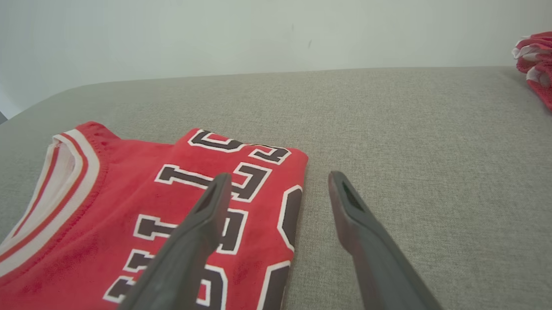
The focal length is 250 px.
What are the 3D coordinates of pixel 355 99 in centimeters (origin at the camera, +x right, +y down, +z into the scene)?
(9.1, -6.3, 28.0)

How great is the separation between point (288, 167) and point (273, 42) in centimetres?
45.9

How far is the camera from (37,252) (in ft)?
0.46

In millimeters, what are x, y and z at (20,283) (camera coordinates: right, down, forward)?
(-142, 71, 130)

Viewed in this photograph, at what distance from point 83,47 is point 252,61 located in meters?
0.46

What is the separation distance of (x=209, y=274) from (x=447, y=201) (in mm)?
156

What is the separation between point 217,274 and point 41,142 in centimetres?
28.8

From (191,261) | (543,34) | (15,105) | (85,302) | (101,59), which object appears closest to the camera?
(191,261)

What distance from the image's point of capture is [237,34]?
0.56 metres

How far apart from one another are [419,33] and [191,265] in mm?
571

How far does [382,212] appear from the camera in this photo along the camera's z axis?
6.19 inches

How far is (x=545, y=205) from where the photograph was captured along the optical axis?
0.14 metres

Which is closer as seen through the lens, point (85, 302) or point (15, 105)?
point (85, 302)

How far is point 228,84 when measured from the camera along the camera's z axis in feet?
1.14

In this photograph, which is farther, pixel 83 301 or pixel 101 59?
pixel 101 59

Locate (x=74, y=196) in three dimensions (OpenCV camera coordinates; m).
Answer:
(-0.133, 0.027, 0.163)

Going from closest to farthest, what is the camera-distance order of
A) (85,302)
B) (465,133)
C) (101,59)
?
1. (85,302)
2. (465,133)
3. (101,59)

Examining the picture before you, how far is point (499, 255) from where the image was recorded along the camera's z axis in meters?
0.12

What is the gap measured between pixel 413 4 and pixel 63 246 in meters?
0.59

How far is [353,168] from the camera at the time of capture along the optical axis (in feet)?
0.63

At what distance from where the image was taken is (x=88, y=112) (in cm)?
32.3

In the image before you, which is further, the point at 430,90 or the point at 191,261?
the point at 430,90

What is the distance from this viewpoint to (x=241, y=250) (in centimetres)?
13.0
